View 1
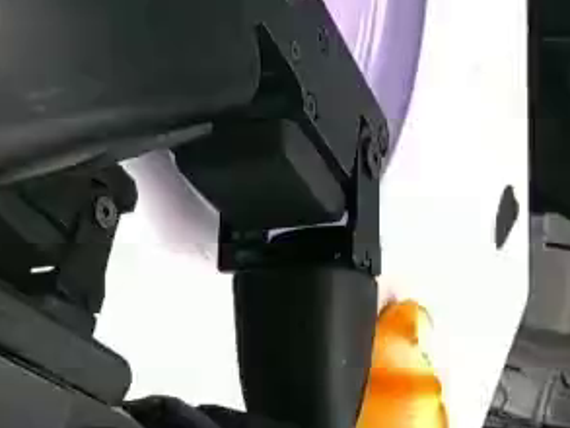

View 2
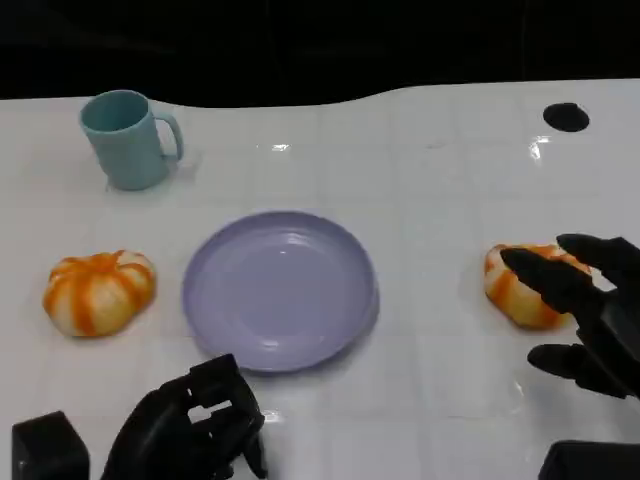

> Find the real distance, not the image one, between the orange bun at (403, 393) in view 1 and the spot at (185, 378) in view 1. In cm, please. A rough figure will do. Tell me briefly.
The distance is about 14 centimeters.
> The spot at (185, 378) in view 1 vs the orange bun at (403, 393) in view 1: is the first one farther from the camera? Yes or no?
No.
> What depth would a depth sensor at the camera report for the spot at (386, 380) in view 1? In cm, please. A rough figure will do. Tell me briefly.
That's 36 centimeters.
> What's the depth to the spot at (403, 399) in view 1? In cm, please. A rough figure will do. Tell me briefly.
I'd say 36 centimeters.
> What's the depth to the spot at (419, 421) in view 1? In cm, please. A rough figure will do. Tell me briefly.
Roughly 36 centimeters.
